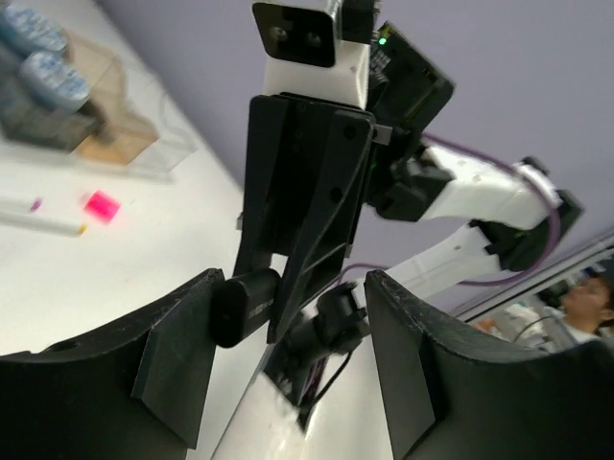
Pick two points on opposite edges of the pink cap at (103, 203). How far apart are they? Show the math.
Physical span ≈ 2.7 cm
Edge pixels: (96, 215), (108, 196)
Span in the image = √((108 - 96)² + (215 - 196)²) = 22 px
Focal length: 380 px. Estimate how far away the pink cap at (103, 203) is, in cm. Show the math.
Depth = focal length × physical span / span in the image = 380 × 2.7 / 22 = 46.6 cm
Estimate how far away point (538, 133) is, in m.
0.686
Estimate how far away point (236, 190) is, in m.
0.786
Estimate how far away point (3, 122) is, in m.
0.393
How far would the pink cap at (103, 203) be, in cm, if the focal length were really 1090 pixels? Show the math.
Depth = focal length × physical span / span in the image = 1090 × 2.7 / 22 = 133.8 cm
